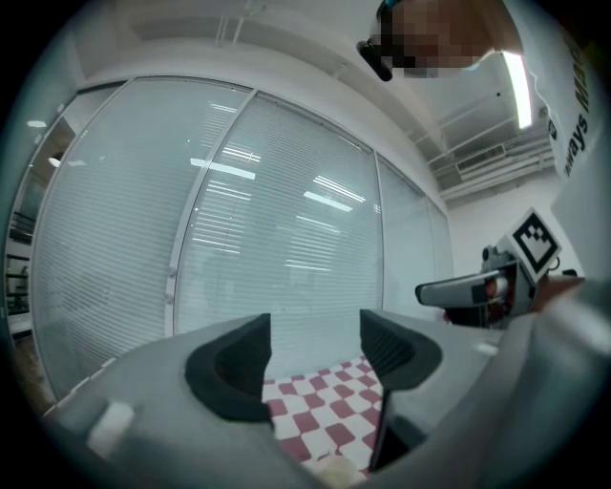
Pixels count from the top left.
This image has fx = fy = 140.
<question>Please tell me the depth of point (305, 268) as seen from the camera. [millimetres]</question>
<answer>666 millimetres</answer>
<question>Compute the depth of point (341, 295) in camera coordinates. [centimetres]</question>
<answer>72.9 centimetres</answer>
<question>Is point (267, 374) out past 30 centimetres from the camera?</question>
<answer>yes</answer>
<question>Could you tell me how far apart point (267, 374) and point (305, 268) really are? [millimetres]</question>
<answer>510 millimetres</answer>
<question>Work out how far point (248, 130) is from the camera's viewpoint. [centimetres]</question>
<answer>63.6 centimetres</answer>
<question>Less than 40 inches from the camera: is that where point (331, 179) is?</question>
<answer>yes</answer>
